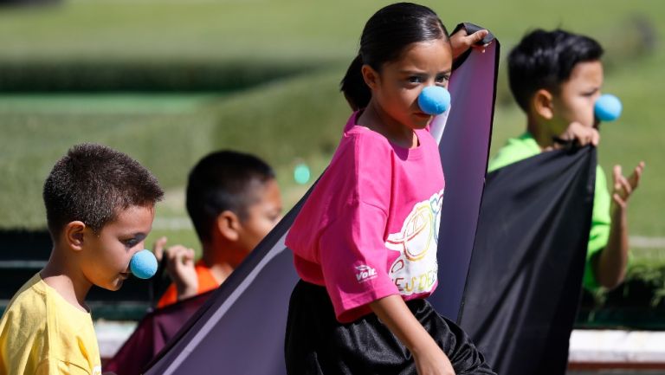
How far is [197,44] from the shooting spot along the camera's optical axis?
120 ft

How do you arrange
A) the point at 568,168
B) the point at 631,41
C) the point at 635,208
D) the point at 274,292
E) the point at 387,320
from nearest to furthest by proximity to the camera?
the point at 387,320, the point at 274,292, the point at 568,168, the point at 635,208, the point at 631,41

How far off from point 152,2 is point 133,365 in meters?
46.2

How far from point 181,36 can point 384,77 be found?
33.9 metres

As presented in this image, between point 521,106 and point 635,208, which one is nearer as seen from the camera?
point 521,106

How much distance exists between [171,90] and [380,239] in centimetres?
2728

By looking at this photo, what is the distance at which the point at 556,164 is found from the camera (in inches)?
342

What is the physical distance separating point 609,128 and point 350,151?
1649 cm

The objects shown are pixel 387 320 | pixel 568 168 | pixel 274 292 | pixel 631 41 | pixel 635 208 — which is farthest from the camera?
pixel 631 41

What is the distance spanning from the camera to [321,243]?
575 cm

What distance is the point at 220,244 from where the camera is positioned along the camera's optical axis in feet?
30.6

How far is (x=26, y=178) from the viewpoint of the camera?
16.8 meters

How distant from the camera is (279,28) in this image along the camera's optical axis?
41.5 meters

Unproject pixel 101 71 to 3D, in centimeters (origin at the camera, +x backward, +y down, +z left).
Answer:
(-3231, -162, 323)

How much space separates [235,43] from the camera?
119 ft

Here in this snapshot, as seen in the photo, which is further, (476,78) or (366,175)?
(476,78)

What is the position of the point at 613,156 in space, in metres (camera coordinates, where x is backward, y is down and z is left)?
(-20.22, -0.27, -2.46)

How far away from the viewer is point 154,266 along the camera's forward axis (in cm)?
609

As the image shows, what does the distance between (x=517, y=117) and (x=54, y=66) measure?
1115 cm

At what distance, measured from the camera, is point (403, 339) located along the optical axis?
5551 millimetres

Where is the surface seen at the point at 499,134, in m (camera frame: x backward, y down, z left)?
(-21.62, -0.49, -1.56)

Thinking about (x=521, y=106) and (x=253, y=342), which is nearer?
(x=253, y=342)

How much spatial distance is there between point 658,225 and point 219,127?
22.7 ft
